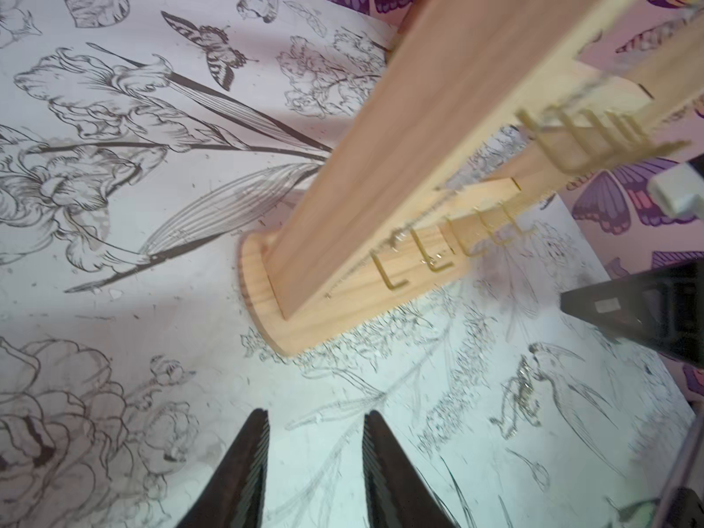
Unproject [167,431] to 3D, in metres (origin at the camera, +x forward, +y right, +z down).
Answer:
(0.153, -0.102, 0.086)

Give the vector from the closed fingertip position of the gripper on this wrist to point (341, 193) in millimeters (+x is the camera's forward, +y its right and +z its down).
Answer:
(39, 5, -79)

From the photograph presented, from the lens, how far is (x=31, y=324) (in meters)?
0.137

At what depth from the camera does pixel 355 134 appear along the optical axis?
0.120 meters

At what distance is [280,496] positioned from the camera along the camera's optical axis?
0.565 ft

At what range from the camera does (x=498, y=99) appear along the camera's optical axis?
8.1cm

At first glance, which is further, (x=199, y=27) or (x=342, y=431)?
(x=199, y=27)

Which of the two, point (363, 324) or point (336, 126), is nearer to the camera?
point (363, 324)

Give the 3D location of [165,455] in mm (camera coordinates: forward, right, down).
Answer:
(149, -100, 96)

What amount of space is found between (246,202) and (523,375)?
1.059ft

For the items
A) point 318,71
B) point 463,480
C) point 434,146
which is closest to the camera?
point 434,146

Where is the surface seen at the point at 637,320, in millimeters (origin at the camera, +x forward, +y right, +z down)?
(253, 215, 40)

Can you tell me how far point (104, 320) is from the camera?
0.155m

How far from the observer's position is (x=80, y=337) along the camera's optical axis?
0.480ft

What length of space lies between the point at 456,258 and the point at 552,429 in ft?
0.602

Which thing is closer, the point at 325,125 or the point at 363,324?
the point at 363,324

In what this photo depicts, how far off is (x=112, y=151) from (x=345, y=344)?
21.6cm

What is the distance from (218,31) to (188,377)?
0.321 m

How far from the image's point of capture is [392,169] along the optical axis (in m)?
0.110

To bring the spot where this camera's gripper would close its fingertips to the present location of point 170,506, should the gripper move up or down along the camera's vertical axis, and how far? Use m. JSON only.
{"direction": "down", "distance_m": 0.068}

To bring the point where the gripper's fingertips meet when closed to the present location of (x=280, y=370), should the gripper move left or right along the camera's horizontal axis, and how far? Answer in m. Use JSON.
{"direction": "left", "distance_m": 0.039}

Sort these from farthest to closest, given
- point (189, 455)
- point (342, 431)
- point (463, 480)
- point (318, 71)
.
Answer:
point (318, 71)
point (463, 480)
point (342, 431)
point (189, 455)

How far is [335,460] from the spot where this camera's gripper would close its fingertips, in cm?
12.5

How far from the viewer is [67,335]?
144 mm

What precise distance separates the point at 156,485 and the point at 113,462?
2.4 cm

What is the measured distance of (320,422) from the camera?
0.660 ft

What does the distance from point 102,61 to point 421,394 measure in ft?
1.188
